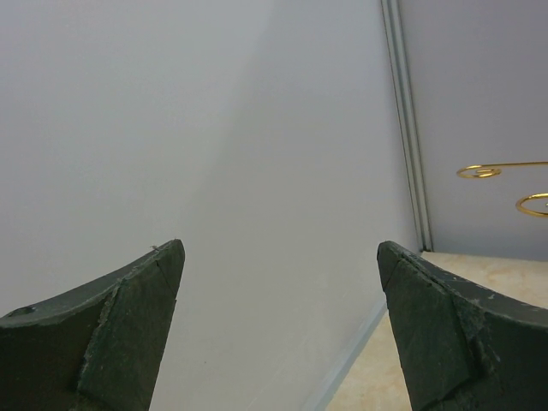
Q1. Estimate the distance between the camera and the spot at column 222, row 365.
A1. 39.2 cm

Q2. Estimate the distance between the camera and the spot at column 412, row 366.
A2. 11.1 cm

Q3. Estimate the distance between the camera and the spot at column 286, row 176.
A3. 47.9 cm

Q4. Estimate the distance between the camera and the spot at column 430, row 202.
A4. 83.3 cm

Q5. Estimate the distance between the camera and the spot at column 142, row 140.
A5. 31.8 cm

